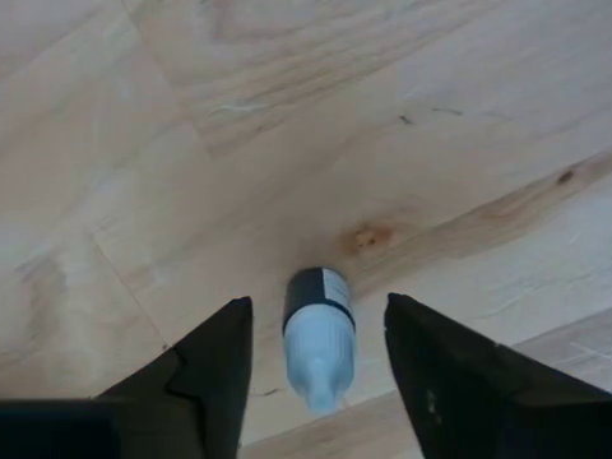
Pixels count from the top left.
**Question:** Camera distance of the bottle at 318,318?
Options: 36 millimeters | 22 millimeters | 97 millimeters | 59 millimeters
**Answer:** 97 millimeters

**Question:** Checking: how far is pixel 420,281 from my camera right now?
Options: 27 millimeters | 58 millimeters | 124 millimeters
**Answer:** 124 millimeters

**Question:** If I'm looking through this camera, how far away is pixel 531,244?
Options: 121 millimeters | 285 millimeters | 186 millimeters | 79 millimeters
**Answer:** 121 millimeters

**Question:** Checking: how far is the bottle at 318,318 from pixel 420,281?
Options: 82 millimeters | 327 millimeters | 41 millimeters | 164 millimeters
**Answer:** 41 millimeters

**Question:** Need to know if pixel 409,179 is further from the camera than pixel 347,432.
Options: Yes | No
**Answer:** No

**Question:** Find the depth of pixel 305,269.
Options: 122 millimeters | 58 millimeters | 254 millimeters
**Answer:** 122 millimeters

